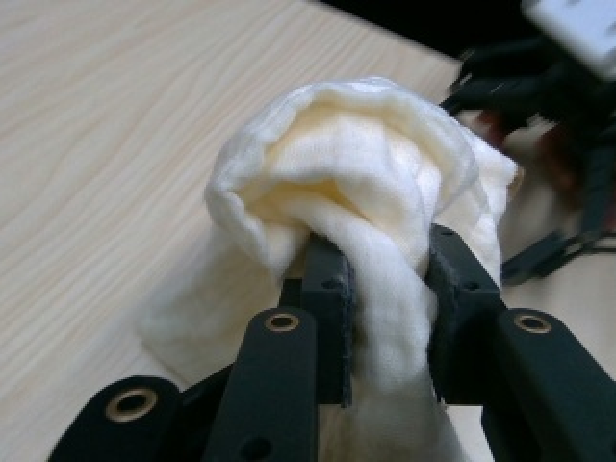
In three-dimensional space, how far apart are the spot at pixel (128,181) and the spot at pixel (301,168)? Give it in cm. 17.0 centimetres
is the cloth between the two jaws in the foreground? Yes, it's between them.
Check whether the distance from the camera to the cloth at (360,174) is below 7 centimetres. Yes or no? no
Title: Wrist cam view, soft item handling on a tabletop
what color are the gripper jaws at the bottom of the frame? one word Black
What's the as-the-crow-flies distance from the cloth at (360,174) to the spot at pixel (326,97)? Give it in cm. 2.1 centimetres
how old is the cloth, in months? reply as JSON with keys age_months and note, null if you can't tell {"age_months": null, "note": "can't tell the cloth's age from a photo"}
